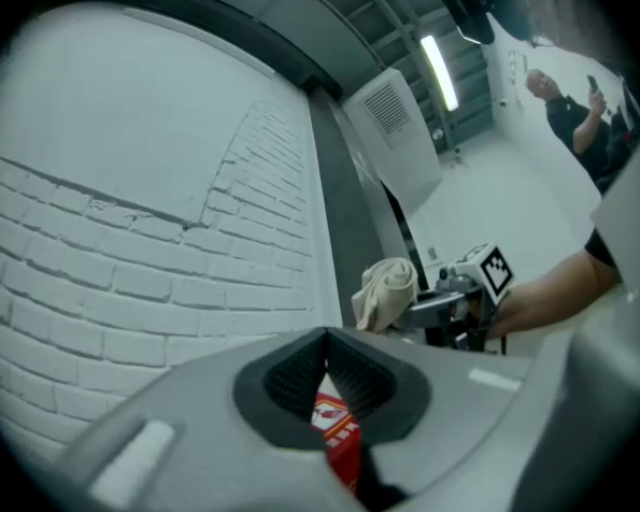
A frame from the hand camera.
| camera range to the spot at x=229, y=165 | 17.8 in |
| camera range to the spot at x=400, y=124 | 60.4 in |
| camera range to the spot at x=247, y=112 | 23.4 in |
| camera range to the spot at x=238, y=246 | 15.8 in |
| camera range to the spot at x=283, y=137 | 29.0 in |
